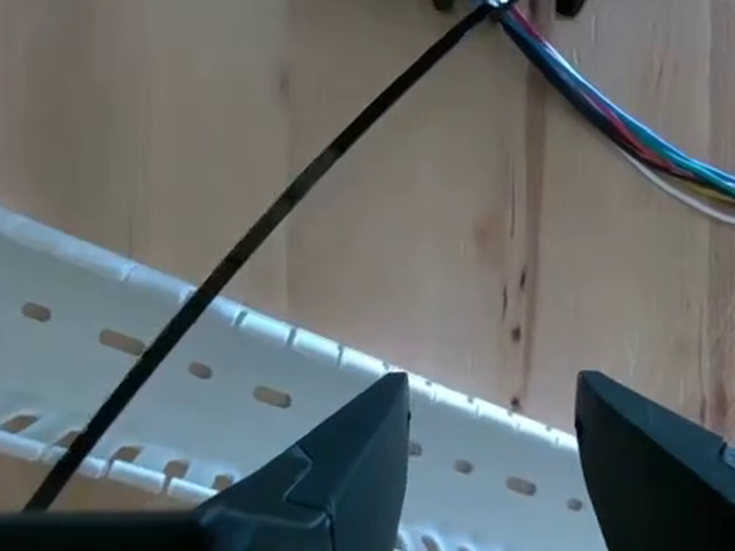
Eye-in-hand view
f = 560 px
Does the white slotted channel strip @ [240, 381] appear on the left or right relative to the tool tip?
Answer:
Left.
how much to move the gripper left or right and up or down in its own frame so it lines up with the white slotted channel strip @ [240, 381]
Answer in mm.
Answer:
Left by 80 millimetres, down by 34 millimetres.
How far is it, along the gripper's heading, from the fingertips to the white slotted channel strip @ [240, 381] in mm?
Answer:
70 millimetres.
